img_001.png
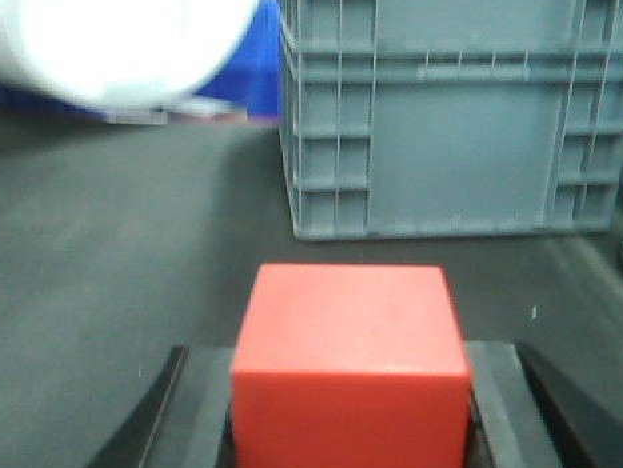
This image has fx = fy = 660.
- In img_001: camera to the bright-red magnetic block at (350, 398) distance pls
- 0.090 meters
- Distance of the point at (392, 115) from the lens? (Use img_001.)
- 0.741 meters
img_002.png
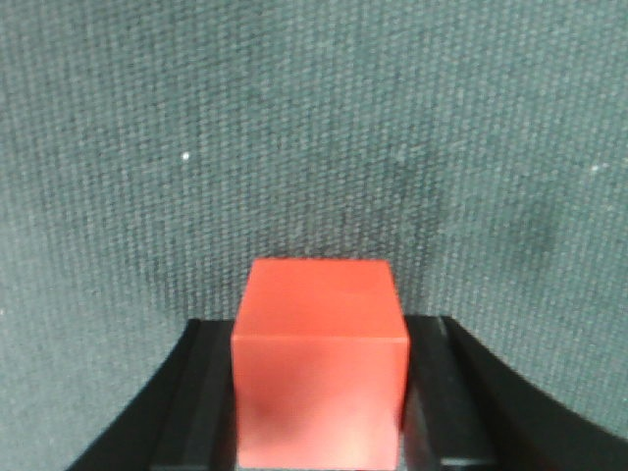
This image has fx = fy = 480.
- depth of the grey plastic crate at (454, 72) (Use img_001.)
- 0.723 meters
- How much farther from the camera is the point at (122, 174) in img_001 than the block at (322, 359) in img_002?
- 0.935 meters
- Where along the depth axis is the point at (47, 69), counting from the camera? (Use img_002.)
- 0.117 meters
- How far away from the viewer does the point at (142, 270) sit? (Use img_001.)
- 0.722 meters
